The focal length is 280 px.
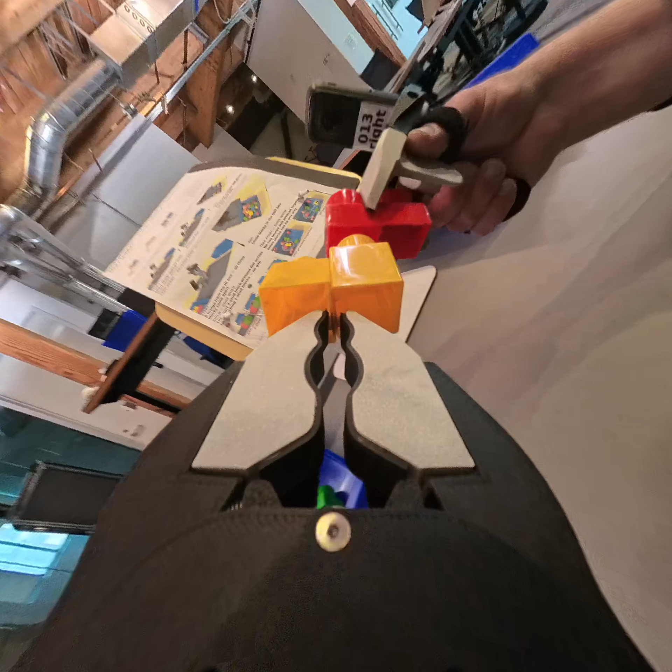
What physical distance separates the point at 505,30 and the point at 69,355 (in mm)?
5028

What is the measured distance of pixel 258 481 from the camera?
0.198 feet

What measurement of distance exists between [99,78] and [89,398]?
2.897 meters

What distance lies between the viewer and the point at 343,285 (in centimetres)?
12.0

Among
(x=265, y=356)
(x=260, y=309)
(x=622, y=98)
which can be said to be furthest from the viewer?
(x=260, y=309)

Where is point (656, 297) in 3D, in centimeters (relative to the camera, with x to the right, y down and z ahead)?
(24.0, -2.9, 21.1)

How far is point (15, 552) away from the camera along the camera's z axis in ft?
14.360

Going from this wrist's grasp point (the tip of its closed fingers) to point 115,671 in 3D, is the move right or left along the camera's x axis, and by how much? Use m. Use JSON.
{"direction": "left", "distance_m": 0.028}

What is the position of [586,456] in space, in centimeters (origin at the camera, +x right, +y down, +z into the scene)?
(17.4, 8.4, 19.7)

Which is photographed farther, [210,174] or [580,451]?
[210,174]

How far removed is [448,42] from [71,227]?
4.673 meters

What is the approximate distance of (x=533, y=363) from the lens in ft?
0.847

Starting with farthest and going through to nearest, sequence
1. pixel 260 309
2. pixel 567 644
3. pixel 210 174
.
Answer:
pixel 210 174 > pixel 260 309 > pixel 567 644

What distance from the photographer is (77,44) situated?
9.016 ft

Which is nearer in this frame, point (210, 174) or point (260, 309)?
point (260, 309)

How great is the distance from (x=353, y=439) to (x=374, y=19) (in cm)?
501.9

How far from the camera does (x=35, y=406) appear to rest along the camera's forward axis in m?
3.031

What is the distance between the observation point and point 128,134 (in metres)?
3.707

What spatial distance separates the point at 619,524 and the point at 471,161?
262 mm

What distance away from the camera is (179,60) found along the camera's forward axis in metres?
4.007

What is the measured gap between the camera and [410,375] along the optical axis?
89 millimetres

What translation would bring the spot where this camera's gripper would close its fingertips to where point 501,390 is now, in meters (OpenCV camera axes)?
(0.158, 0.062, 0.126)

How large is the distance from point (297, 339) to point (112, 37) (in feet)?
13.024

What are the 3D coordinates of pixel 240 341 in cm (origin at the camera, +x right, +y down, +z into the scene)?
(-12.9, 0.8, 38.1)

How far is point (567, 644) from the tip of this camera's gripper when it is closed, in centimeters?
12.1

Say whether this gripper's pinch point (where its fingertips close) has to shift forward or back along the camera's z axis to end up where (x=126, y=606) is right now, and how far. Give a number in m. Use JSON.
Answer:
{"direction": "back", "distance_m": 0.102}

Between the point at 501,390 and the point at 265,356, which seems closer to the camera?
the point at 265,356
